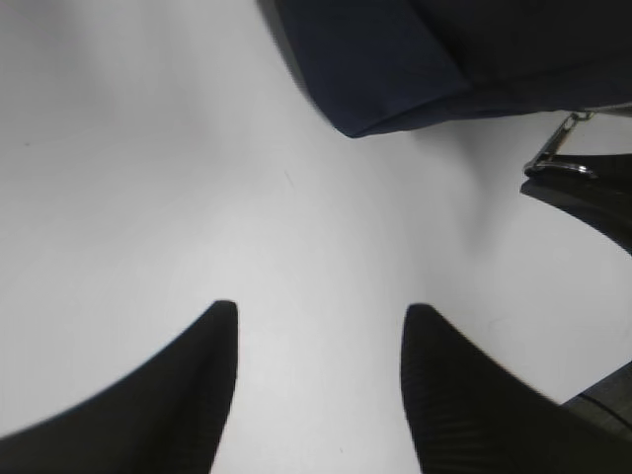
Prompt: The bag at (387, 66), left or right of the fingertips, and how much, in cm? Leave out the unit. Use signs: + is right.
Response: 2.7

Prompt: how much further forward from the fingertips to the bag at (387, 66)
Give it in cm. Leave out the unit.
Response: 11.1

